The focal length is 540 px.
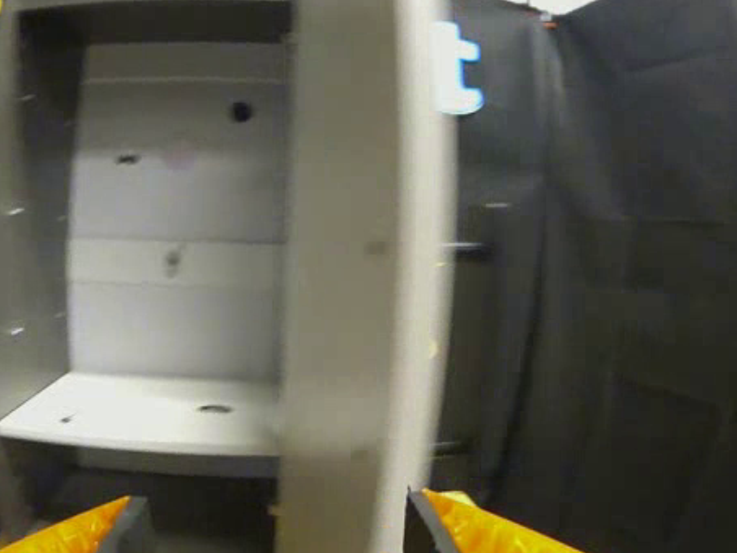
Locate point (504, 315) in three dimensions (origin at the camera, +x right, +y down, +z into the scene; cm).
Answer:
(32.3, 10.4, 119.9)

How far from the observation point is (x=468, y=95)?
1.15m

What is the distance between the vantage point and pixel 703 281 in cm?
83.1

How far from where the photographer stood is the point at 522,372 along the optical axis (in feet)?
4.03

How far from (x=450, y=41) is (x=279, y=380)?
37.91 inches

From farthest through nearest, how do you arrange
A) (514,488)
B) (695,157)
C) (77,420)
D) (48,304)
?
(514,488), (695,157), (48,304), (77,420)

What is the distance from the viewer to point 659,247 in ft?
3.08

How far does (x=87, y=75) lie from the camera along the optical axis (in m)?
0.68

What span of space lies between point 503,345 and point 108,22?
1085 mm

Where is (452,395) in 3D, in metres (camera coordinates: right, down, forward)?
(0.203, 0.313, 1.184)

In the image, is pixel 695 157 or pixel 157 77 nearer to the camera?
pixel 157 77

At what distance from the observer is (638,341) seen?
3.156 ft

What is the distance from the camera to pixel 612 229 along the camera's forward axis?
3.454 ft

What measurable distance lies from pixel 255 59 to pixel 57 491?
2.779 ft

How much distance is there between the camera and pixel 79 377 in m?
0.68

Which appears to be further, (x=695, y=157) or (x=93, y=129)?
(x=695, y=157)

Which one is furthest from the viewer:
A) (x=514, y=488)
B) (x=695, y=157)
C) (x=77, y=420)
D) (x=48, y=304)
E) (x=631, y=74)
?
(x=514, y=488)

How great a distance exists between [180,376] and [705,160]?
1.04 metres

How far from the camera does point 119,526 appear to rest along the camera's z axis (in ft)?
0.38

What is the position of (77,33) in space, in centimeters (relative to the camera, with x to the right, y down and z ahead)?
(-40.6, -40.6, 59.3)

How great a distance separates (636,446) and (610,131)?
76.1cm

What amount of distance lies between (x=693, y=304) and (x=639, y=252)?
0.18 meters
